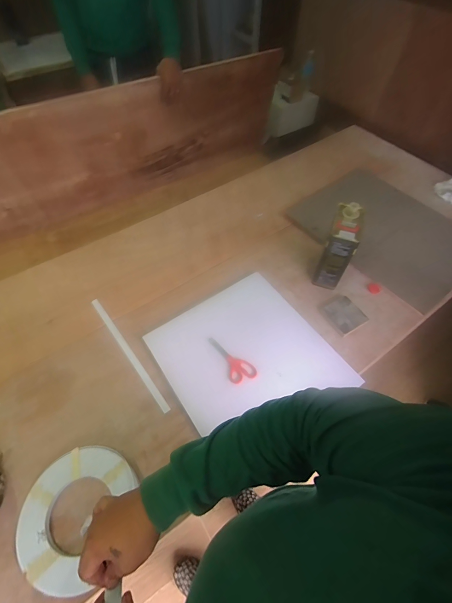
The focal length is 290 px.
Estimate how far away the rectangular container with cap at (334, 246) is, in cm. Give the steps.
Endpoints: (356, 203), (325, 288)
Physical span ≈ 30.6 cm
Apparent span = √((356 - 325)² + (288 - 203)²) = 90 px
Distance from the camera = focal length × physical span / apparent span = 290 × 30.6 / 90 = 98.6 cm
